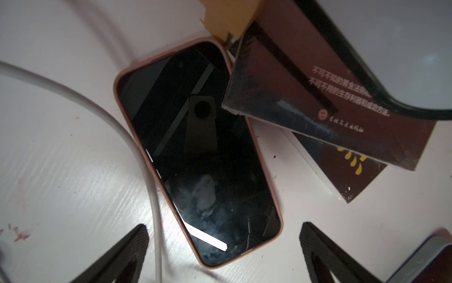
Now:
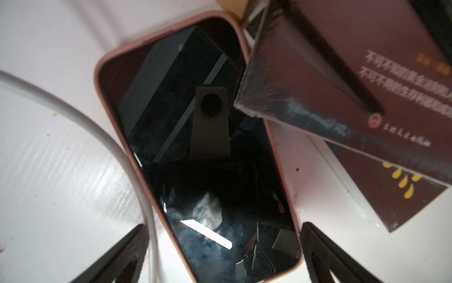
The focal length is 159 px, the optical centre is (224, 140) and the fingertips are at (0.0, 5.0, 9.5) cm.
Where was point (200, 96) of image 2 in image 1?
[194, 103]
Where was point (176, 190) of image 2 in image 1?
[178, 176]
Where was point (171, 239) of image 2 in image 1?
[175, 216]
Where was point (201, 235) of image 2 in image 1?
[199, 212]
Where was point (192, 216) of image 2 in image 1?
[192, 196]
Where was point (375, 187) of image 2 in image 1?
[333, 167]
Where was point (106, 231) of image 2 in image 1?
[119, 214]
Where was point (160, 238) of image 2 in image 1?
[165, 219]
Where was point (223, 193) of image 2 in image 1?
[215, 176]
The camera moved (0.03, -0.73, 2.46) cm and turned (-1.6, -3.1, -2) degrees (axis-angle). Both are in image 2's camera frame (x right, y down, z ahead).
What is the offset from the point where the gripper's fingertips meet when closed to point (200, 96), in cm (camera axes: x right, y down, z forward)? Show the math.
Same point in image 1: (194, 103)
Lens distortion: small
Corrected for the turn = (194, 103) rotated by (1.6, 3.1, 2) degrees = (204, 98)
Disparity in x = 204 - 200 = 4 px, too small to triangulate
Depth by eye ≈ 8.6 cm
Right of the camera ≈ -1.3 cm
Down from the camera ≈ -2.2 cm
From the fingertips = (right, down, depth) - fingertips = (-1.3, -2.2, 8.6) - (0.0, 5.0, 9.5) = (-1.3, -7.2, -0.9) cm
Is that point where the fingertips would close? no
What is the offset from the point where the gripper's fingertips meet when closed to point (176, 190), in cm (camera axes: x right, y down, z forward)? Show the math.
Same point in image 1: (178, 176)
Lens distortion: small
Corrected for the turn = (178, 176) rotated by (1.6, 3.1, 2) degrees = (186, 169)
Disparity in y = 169 - 190 = -21 px
Pixels from centre = 169 - 140 = 29 px
Depth = (focal length × move down - pixels from centre × move ahead) / disparity = (159 × (-0.73) - 29 × 2.46) / (-21) = (-116.07 - 71.34) / (-21) = -187.41 / (-21) = 8.9 cm
Right of the camera ≈ -2.7 cm
Down from the camera ≈ 2.6 cm
From the fingertips = (right, down, depth) - fingertips = (-2.7, 2.6, 8.9) - (0.0, 5.0, 9.5) = (-2.7, -2.4, -0.6) cm
Is that point where the fingertips would close? no
